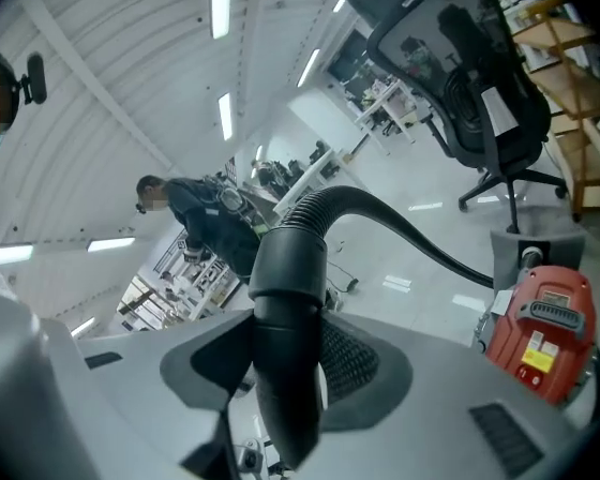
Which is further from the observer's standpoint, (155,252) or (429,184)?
(155,252)

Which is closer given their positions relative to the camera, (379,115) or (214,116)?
(214,116)

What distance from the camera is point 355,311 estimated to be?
1029 millimetres

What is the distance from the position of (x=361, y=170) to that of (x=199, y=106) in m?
3.01

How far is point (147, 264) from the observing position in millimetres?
3140

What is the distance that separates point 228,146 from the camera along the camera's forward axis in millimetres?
3669

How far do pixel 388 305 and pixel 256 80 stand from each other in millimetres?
3949

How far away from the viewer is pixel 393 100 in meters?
2.07

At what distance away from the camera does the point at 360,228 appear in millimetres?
1622

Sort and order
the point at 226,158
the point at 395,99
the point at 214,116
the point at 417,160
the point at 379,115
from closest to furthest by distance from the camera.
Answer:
the point at 417,160, the point at 395,99, the point at 214,116, the point at 379,115, the point at 226,158

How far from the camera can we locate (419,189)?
1.24 meters

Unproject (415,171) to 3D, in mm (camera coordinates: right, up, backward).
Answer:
(1208, 683, -1426)

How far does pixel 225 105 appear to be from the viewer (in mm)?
1874

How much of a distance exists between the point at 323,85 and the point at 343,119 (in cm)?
118.8

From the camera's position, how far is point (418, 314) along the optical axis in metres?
0.69

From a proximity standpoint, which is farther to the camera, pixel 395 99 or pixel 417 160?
pixel 395 99

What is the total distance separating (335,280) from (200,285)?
3535mm

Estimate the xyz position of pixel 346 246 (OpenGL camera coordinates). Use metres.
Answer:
(0.468, -0.072, -1.608)

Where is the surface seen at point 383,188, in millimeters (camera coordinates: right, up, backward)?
(988, 600, -1764)

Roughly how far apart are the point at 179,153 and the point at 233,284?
3.26 metres

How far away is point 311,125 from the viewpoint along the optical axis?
3.71m

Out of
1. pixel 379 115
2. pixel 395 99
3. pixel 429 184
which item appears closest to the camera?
pixel 429 184

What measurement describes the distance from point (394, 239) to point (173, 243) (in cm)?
448.3
